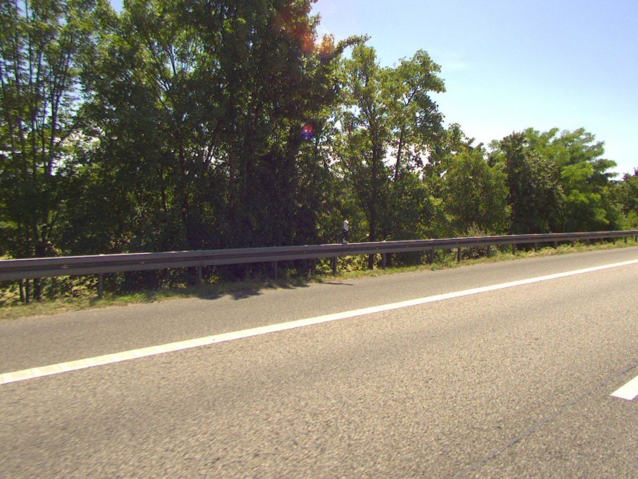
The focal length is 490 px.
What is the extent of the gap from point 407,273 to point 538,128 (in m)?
31.1

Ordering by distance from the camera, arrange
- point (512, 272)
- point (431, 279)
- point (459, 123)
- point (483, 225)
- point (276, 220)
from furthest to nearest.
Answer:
1. point (483, 225)
2. point (459, 123)
3. point (276, 220)
4. point (512, 272)
5. point (431, 279)

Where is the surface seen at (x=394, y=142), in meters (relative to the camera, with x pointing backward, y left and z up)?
(-20.45, -3.15, 3.90)

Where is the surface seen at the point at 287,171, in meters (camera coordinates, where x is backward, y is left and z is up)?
(-15.20, 1.00, 2.04)

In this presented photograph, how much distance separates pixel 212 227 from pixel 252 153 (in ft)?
8.20

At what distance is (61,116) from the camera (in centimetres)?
1556

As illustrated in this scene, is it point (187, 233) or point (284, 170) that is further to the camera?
point (284, 170)

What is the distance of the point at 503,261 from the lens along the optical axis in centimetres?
1604

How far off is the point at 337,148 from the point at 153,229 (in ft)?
24.5

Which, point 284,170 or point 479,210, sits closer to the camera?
point 284,170

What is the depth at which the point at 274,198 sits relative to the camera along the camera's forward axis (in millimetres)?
15653

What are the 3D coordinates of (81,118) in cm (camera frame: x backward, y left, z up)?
(-1328, 667, 326)

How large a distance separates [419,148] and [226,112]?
11.8 metres

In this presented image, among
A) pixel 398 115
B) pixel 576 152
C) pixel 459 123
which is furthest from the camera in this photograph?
pixel 576 152

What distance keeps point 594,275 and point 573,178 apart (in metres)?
25.8

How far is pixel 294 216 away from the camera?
15.6m

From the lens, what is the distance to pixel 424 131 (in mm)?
18283

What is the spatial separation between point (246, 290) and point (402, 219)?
32.9 ft

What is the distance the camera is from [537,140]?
38.9 m

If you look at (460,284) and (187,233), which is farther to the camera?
(187,233)

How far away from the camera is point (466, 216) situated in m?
24.7

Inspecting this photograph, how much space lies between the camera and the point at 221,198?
49.7 feet

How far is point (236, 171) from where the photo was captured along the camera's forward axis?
49.2 ft
